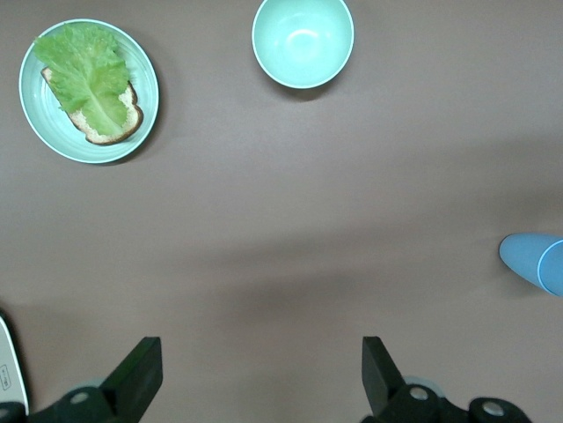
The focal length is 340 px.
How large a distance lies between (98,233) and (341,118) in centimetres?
42.3

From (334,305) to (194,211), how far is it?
0.893 feet

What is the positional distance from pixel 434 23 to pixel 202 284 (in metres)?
0.532

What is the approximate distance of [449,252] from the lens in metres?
0.545

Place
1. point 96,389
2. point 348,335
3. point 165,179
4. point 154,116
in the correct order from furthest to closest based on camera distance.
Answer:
point 348,335
point 165,179
point 154,116
point 96,389

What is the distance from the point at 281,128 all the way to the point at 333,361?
1.286 feet

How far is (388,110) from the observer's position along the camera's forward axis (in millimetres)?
515

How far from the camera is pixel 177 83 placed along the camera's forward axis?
51.1cm

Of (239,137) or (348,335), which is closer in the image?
(239,137)

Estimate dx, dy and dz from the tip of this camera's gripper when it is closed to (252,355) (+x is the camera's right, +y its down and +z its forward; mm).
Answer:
(-42, 173, 407)

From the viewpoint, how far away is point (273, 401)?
0.583 metres

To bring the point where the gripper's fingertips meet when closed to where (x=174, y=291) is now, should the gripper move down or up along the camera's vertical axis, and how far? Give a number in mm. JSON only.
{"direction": "down", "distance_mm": 62}

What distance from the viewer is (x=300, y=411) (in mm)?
585

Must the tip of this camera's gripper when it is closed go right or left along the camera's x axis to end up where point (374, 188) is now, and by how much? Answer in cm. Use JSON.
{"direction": "right", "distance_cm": 15.1}

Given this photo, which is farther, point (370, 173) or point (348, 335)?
point (348, 335)

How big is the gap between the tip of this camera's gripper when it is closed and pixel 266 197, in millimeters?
381

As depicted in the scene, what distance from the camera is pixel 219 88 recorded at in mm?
511

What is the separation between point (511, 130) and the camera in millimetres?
518

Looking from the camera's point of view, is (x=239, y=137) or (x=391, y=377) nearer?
(x=391, y=377)

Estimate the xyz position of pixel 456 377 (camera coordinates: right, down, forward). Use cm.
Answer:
(29.4, 27.6, 57.5)

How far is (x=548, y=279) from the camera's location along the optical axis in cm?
45.7

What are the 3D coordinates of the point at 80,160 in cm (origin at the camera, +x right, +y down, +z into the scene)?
(-30.5, -8.1, 50.6)

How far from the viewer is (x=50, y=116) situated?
0.509m

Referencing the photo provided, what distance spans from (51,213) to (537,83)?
0.778 meters

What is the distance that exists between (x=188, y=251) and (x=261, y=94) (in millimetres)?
270

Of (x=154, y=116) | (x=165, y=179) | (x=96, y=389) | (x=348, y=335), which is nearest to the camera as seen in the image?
(x=96, y=389)

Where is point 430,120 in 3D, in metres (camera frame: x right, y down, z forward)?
(0.223, -0.145, 0.516)
